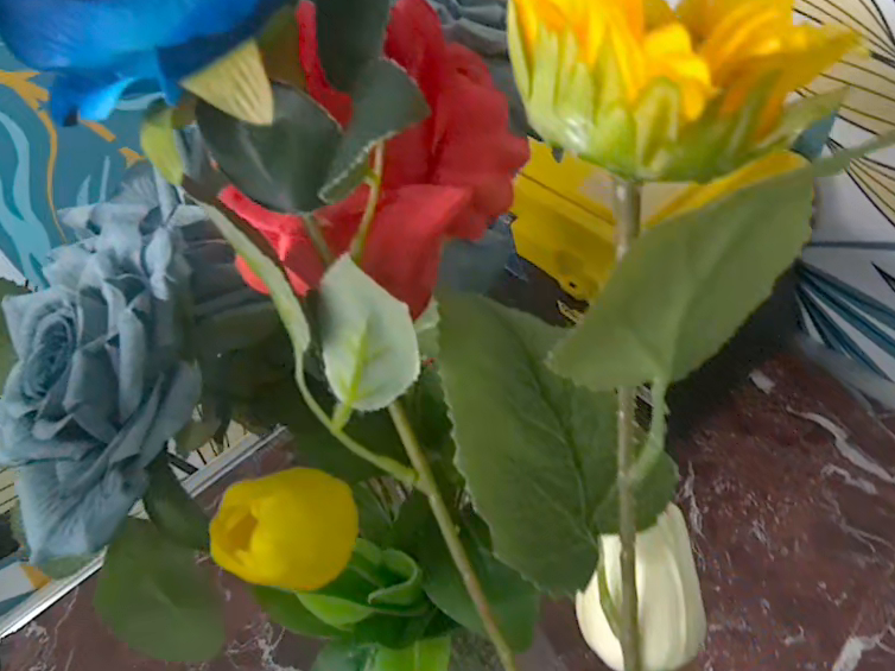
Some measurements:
The distance between the camera and the tall yellow sunflower comes out to 0.14 m.
A grasp on the yellow tulip bud requires a jaw opening of about 0.04 m.
The actual distance between the yellow tulip bud @ (x=283, y=527) and the tall yellow sunflower @ (x=651, y=48) is close to 0.16 m.
